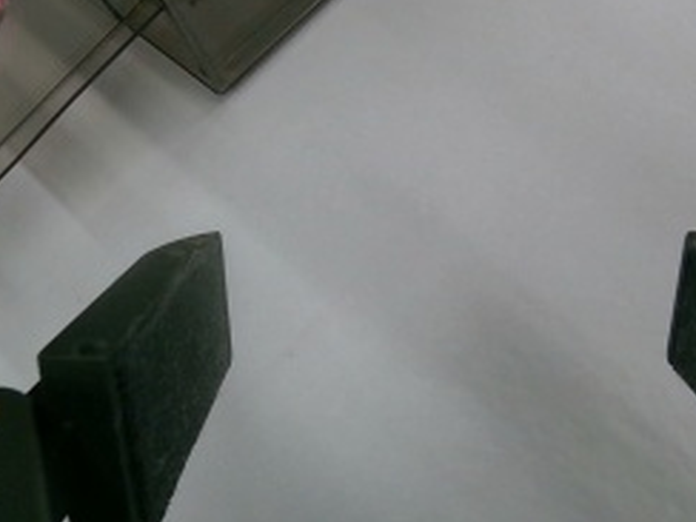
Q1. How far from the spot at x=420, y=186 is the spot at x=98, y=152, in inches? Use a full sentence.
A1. Measured point to point, the spot at x=98, y=152 and the spot at x=420, y=186 are 3.9 inches apart.

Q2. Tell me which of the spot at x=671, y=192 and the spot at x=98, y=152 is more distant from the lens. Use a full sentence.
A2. Ranking the spot at x=671, y=192 and the spot at x=98, y=152 by depth, the farther comes out as the spot at x=98, y=152.

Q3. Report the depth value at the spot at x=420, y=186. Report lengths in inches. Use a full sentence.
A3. The spot at x=420, y=186 appears at a camera distance of 6.6 inches.

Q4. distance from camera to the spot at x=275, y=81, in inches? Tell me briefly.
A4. The depth of the spot at x=275, y=81 is 7.4 inches.

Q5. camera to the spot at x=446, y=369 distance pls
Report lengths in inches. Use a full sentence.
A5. In camera coordinates, the spot at x=446, y=369 has a depth of 5.8 inches.

